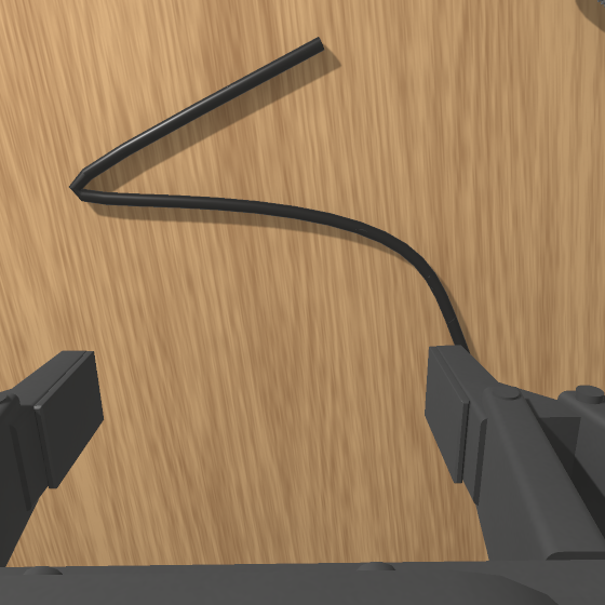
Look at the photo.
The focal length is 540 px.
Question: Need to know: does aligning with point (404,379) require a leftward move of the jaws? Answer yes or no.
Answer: No.

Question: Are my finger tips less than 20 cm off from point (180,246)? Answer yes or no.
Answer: Yes.

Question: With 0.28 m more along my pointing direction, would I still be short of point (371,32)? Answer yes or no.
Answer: No.

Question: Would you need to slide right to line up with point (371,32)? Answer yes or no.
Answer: Yes.

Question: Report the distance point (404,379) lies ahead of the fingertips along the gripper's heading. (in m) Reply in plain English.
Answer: The remaining forward travel before the fingers are even with point (404,379) is 0.114 m.

